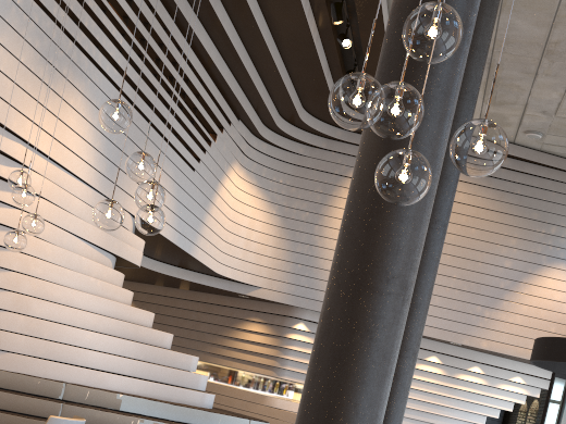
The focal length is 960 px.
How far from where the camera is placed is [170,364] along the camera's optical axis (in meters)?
10.00

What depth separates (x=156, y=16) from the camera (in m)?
11.2

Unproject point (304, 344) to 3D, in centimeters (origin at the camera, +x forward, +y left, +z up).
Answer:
(1684, -38, -231)

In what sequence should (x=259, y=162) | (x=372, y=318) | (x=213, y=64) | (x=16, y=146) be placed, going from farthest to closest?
(x=259, y=162) → (x=213, y=64) → (x=16, y=146) → (x=372, y=318)

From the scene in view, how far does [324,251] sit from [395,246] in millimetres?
12424

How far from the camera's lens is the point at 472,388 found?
1762 cm

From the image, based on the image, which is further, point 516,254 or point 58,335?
point 516,254

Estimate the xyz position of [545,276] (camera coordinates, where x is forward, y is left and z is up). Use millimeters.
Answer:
(16787, -4462, -1128)

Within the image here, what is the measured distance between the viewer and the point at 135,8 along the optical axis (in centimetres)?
1055

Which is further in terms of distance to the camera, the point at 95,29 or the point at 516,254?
the point at 516,254

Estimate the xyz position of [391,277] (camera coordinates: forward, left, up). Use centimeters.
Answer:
(415, -46, -28)

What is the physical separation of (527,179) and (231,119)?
541 centimetres

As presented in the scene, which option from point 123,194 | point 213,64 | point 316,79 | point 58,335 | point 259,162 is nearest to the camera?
point 58,335

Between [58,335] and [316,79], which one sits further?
[316,79]

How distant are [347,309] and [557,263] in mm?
13453

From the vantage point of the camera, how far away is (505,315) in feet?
54.6

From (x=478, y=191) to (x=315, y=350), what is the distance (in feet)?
43.1

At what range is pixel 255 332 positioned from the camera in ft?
57.5

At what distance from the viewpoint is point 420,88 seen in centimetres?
428

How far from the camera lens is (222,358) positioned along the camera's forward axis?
17.7m

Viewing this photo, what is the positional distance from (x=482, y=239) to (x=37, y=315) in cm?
988

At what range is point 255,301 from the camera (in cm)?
1714

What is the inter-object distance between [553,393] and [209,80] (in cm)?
693
